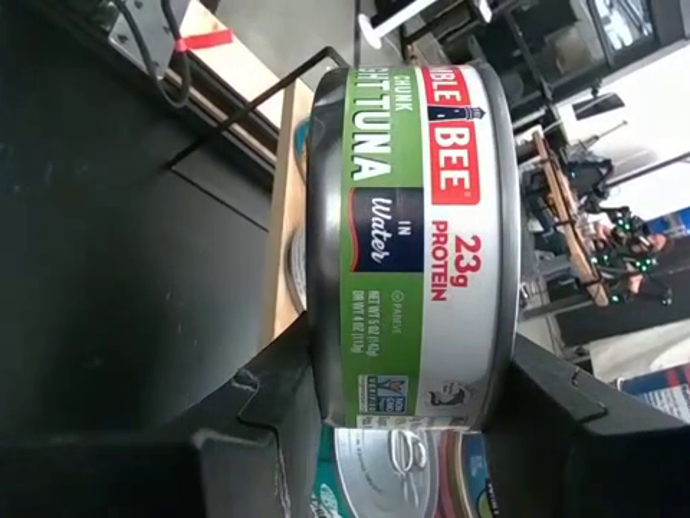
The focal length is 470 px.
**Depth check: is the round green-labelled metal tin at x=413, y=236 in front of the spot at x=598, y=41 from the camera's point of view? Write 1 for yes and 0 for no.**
1

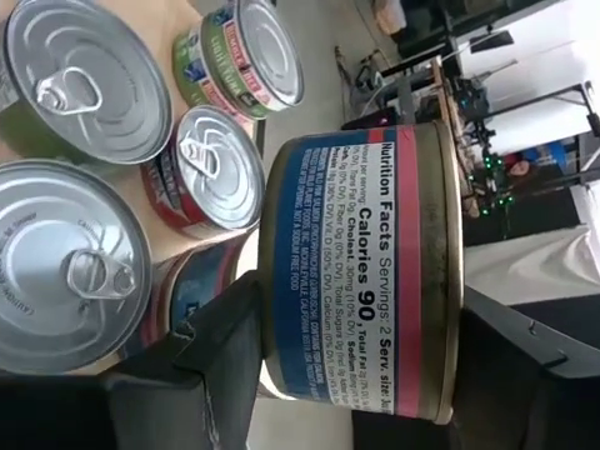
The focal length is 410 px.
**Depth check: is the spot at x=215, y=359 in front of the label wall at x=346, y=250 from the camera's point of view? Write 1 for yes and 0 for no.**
1

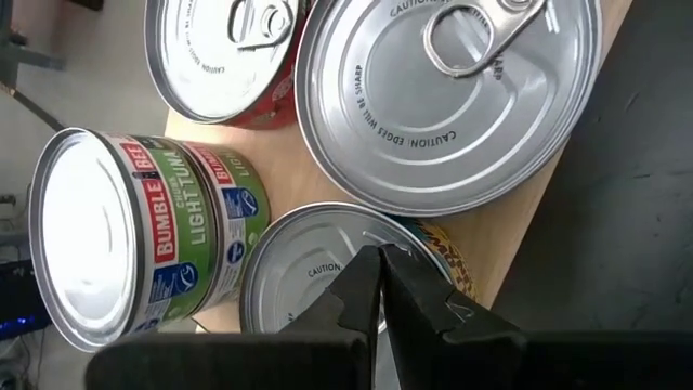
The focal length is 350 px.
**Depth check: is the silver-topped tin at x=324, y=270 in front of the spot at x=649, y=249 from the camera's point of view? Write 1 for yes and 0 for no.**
1

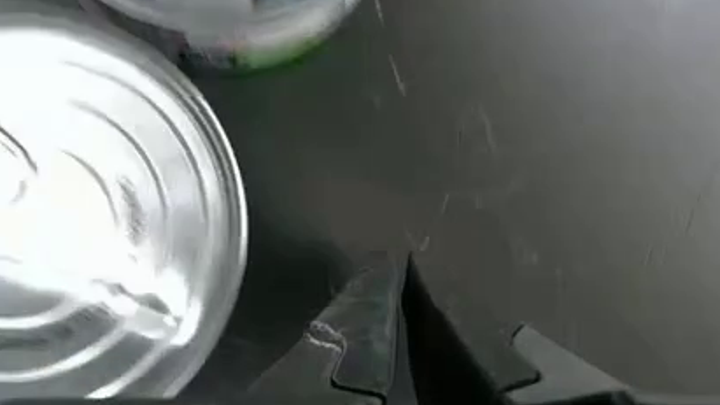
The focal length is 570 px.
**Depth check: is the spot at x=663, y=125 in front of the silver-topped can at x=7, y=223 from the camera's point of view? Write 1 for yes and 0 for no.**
0

